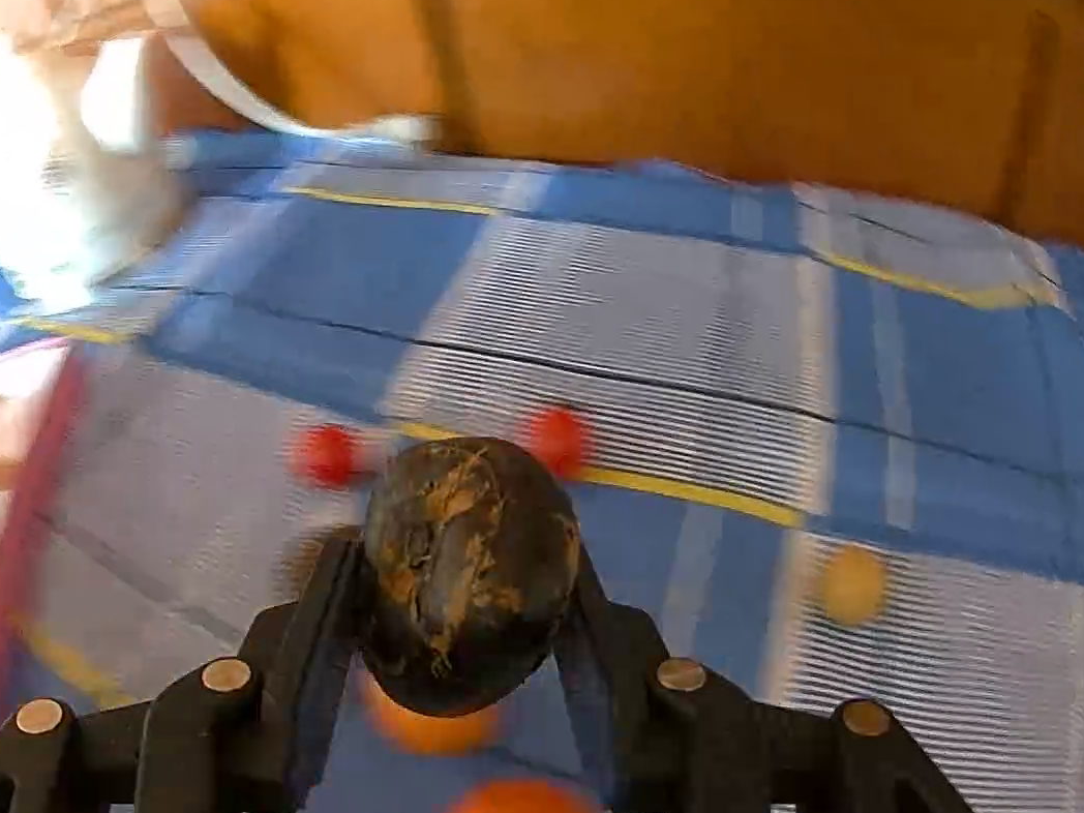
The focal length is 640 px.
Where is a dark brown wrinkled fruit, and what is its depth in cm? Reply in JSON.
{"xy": [473, 532], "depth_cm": 9.2}
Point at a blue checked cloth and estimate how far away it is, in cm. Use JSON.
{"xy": [794, 392], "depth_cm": 24.0}
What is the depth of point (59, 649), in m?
0.210
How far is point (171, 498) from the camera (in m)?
0.259
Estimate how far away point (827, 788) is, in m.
0.058
